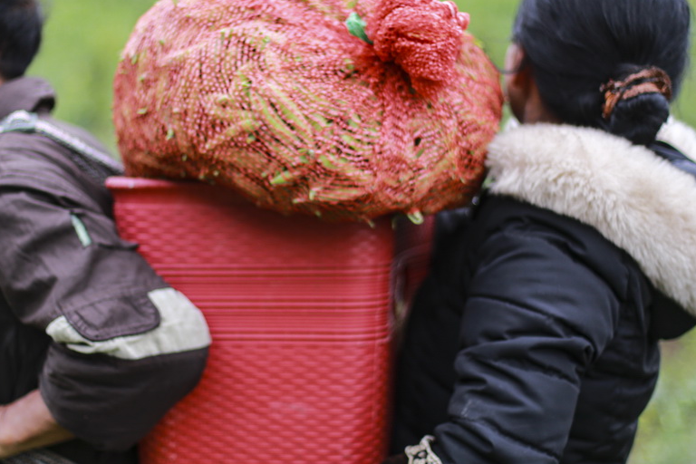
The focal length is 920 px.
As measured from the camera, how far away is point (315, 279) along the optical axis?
4.45ft

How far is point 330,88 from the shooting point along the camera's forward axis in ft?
4.06

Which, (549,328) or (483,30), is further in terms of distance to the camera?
(483,30)

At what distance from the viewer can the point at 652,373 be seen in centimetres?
149

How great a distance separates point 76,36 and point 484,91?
9.65m

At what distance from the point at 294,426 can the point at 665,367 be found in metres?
3.88

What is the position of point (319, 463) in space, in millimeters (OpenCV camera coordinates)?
(-45, 357, 1425)

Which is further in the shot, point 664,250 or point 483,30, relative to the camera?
point 483,30

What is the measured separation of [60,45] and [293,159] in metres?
9.39

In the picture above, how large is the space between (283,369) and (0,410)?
0.46 metres

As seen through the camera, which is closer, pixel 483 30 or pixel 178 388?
pixel 178 388

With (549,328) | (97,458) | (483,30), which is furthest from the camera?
(483,30)

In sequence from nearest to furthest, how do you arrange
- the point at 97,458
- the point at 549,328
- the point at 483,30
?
the point at 549,328 → the point at 97,458 → the point at 483,30

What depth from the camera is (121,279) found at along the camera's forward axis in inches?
52.0

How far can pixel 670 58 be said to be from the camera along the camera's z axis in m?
1.42

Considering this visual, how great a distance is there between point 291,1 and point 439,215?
57 cm

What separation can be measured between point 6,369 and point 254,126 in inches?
24.1

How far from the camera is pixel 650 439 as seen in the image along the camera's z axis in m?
4.00

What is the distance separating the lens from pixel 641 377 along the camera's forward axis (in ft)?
4.79

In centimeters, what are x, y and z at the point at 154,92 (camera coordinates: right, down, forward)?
(-28, -20, 132)

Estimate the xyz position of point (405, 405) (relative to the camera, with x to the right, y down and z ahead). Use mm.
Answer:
(96, 290, 1550)

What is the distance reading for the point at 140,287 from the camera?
1328 millimetres

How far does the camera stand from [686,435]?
12.9 feet
